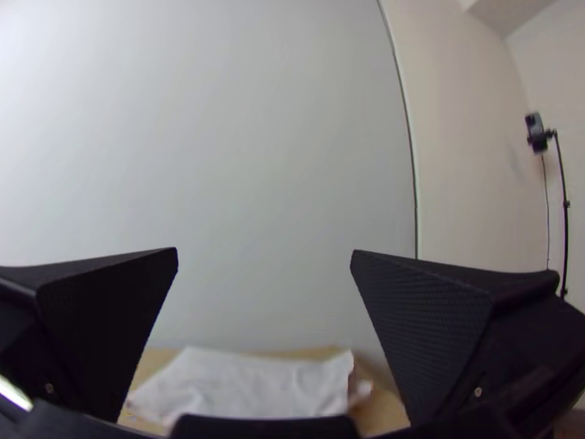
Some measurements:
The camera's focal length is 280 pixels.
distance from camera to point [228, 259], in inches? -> 23.2
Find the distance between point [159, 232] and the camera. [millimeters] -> 551
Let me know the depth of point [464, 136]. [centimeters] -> 74.6
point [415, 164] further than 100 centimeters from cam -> no
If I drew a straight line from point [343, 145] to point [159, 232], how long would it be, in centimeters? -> 47.3
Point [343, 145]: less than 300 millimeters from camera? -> no
